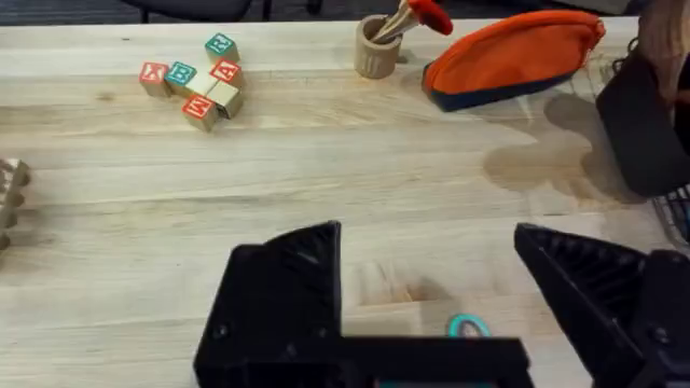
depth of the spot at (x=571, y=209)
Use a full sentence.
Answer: The z-distance from the camera to the spot at (x=571, y=209) is 0.487 metres.
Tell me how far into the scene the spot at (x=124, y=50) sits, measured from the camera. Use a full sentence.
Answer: In this image, the depth of the spot at (x=124, y=50) is roughly 0.546 metres.
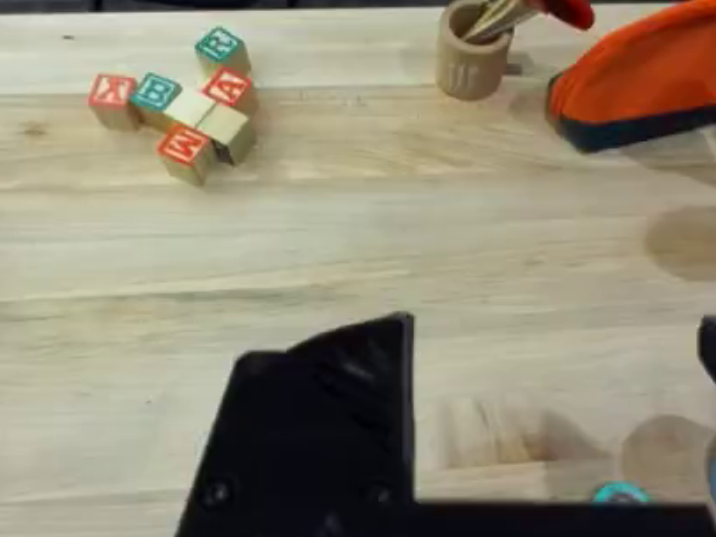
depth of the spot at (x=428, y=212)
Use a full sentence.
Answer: The z-distance from the camera to the spot at (x=428, y=212) is 0.507 metres.
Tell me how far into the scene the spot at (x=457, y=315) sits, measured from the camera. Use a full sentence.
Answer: In this image, the depth of the spot at (x=457, y=315) is roughly 0.472 metres.
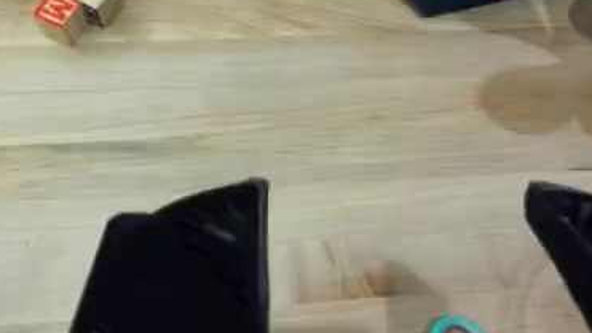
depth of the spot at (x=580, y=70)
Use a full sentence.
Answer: The z-distance from the camera to the spot at (x=580, y=70) is 0.528 metres.
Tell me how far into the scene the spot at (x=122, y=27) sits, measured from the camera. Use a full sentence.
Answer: In this image, the depth of the spot at (x=122, y=27) is roughly 0.502 metres.
